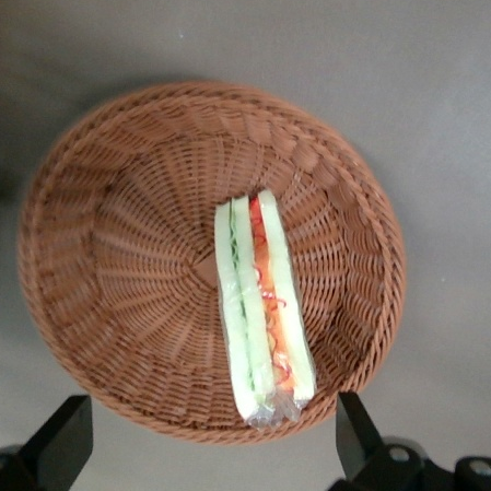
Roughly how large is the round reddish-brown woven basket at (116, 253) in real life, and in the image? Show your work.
Physical size ≈ 28.3 cm
Edges: (34, 183), (390, 342)
Apparent size = √((390 - 34)² + (342 - 183)²) = 390 px
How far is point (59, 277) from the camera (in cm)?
34.1
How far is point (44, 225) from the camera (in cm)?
32.0
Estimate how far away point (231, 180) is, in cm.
32.7
